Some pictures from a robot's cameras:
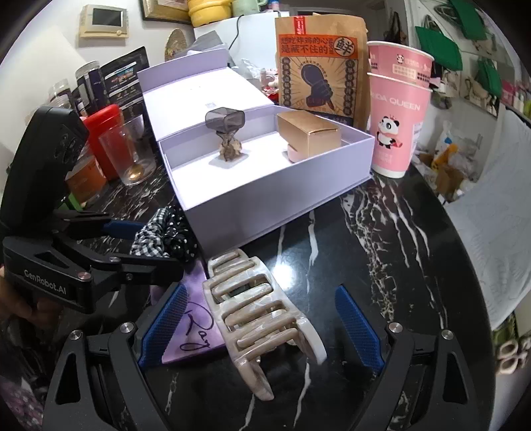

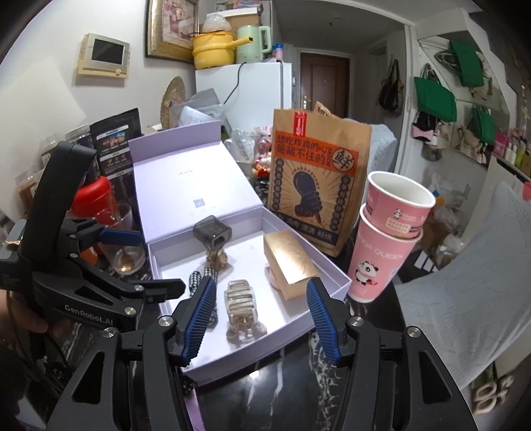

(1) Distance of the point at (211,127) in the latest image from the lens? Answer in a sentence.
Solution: Seen from the camera, the point at (211,127) in the latest image lies at a depth of 44.7 centimeters.
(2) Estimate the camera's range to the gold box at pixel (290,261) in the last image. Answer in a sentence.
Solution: The camera is separated from the gold box at pixel (290,261) in the last image by 25.9 centimeters.
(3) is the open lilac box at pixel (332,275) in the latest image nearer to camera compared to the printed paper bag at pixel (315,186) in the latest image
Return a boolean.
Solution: True
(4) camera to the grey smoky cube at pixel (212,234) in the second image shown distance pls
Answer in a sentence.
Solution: Looking through the camera, the grey smoky cube at pixel (212,234) in the second image shown is about 28.9 centimeters away.
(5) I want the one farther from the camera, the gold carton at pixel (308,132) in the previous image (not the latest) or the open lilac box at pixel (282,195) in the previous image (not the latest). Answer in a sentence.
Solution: Between the gold carton at pixel (308,132) in the previous image (not the latest) and the open lilac box at pixel (282,195) in the previous image (not the latest), the object deeper in the scene is the gold carton.
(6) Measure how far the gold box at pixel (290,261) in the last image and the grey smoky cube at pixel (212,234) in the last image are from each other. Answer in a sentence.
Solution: Measured point to point, the gold box at pixel (290,261) in the last image and the grey smoky cube at pixel (212,234) in the last image are 11.7 centimeters apart.
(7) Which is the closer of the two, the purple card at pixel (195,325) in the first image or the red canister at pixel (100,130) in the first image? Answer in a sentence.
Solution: The nearer to the camera, of the purple card at pixel (195,325) in the first image and the red canister at pixel (100,130) in the first image, is the purple card.
